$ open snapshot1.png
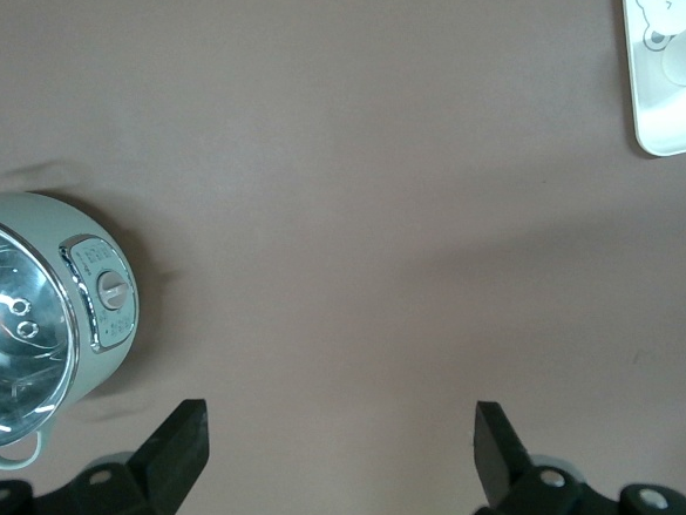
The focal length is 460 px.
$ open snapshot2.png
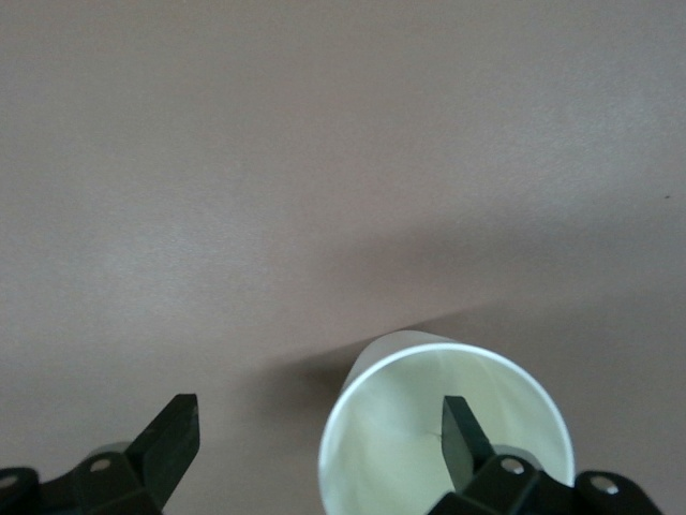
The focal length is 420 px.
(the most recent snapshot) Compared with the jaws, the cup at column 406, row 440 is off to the right.
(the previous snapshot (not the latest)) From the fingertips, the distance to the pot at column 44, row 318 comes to 17.1 inches.
